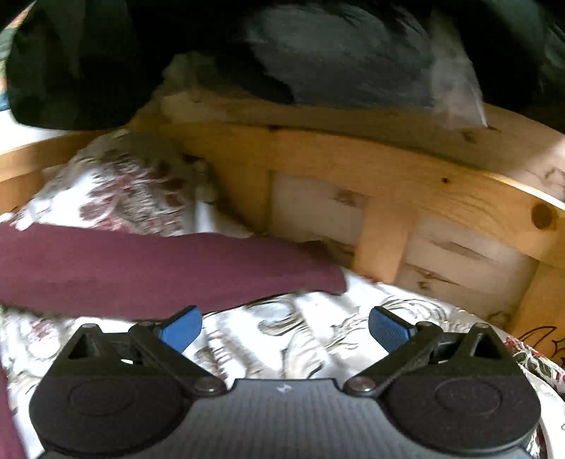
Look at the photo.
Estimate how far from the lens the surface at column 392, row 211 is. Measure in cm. about 22.5 centimetres
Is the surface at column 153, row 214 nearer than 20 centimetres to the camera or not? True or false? false
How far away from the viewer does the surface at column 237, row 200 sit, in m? about 0.332 metres
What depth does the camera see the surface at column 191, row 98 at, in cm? about 31.9 centimetres
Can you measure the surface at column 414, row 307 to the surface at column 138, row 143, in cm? about 42.6 centimetres
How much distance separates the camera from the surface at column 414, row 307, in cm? about 21.5 centimetres
